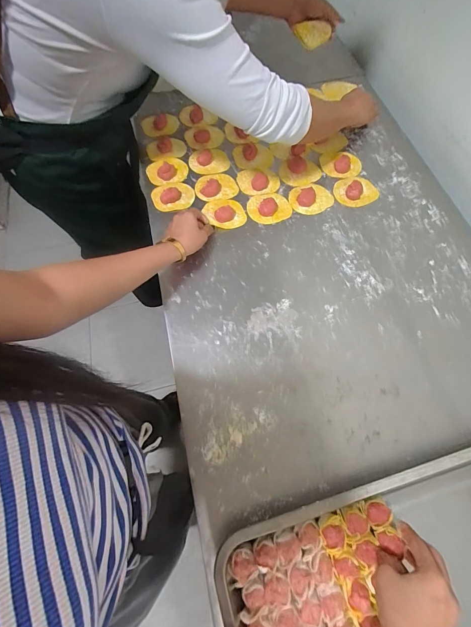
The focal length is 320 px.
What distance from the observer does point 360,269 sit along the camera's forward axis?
576 mm

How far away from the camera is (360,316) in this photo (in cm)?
54.9

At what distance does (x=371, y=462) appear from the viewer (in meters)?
0.480

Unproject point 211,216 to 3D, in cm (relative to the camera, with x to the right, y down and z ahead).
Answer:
(-4.9, -19.5, 61.1)

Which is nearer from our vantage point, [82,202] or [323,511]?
[323,511]

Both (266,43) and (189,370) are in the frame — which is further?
(266,43)

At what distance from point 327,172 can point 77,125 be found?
0.492 meters

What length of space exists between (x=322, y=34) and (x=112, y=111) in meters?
0.476

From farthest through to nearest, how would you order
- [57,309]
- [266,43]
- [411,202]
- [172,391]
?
[172,391] > [266,43] > [411,202] > [57,309]

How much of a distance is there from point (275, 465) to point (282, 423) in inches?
2.22

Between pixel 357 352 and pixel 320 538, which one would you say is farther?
pixel 357 352

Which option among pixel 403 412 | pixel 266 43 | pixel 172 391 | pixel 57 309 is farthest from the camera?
pixel 172 391

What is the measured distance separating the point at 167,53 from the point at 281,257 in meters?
0.366

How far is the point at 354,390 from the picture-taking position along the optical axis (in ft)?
1.670

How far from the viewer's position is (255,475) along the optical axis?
472mm

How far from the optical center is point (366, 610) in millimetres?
396

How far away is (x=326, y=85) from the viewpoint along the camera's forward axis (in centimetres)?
74.0

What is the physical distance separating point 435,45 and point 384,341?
0.750m

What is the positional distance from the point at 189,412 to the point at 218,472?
9.1 centimetres

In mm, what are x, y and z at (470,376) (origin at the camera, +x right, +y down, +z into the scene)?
(374, 96, 523)

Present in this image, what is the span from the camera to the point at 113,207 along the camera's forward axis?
0.710 metres

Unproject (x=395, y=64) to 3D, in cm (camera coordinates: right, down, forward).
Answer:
(41.3, -64.5, 75.4)

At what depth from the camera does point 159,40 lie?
380mm
